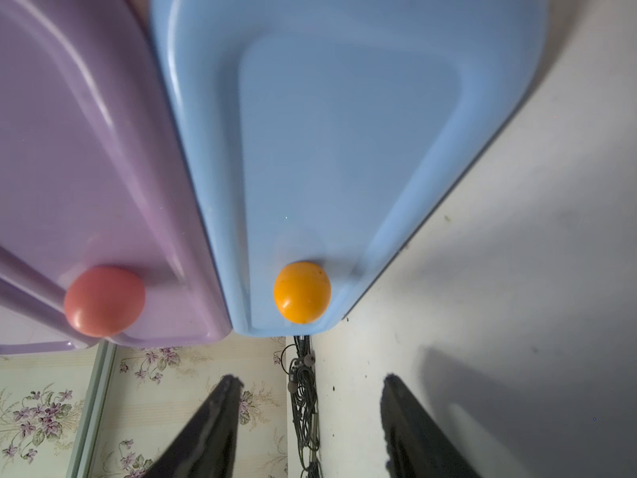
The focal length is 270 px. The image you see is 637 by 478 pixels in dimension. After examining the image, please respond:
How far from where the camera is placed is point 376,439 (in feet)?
0.273

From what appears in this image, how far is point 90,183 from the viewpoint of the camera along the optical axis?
6.2cm

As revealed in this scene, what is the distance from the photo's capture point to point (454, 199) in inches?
3.01

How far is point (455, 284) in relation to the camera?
0.078 meters

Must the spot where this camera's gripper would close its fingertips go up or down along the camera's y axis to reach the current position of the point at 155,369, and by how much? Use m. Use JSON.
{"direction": "down", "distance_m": 0.222}

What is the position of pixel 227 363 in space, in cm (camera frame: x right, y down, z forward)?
(-21.5, 27.1, 61.8)

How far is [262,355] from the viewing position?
642 millimetres

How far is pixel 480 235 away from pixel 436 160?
2.1 centimetres

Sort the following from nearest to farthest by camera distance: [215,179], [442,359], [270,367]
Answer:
[215,179], [442,359], [270,367]

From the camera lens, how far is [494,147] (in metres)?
0.063

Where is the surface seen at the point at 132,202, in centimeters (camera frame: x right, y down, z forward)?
(-4.9, -0.9, 6.8)

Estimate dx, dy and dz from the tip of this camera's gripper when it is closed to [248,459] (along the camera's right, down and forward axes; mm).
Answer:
(-143, 377, 457)

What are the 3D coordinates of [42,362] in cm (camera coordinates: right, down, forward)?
(-58.7, 24.3, 53.9)

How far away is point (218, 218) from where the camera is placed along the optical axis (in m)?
0.075

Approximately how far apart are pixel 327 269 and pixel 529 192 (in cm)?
7.1

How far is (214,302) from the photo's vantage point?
126 millimetres

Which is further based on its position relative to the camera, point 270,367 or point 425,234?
point 270,367

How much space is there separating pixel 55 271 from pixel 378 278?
0.128 m

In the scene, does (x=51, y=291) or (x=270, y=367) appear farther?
(x=270, y=367)

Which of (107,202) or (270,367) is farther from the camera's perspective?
(270,367)

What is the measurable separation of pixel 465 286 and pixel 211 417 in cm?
7.5

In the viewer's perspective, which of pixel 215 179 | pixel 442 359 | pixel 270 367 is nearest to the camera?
pixel 215 179

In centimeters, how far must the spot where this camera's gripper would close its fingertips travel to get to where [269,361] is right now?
59.9

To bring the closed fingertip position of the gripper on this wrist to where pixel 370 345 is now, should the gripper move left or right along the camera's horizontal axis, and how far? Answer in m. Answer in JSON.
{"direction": "right", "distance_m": 0.031}

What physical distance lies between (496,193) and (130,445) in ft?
2.407

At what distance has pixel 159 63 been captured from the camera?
4.8 cm

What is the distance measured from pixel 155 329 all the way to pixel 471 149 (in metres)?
0.164
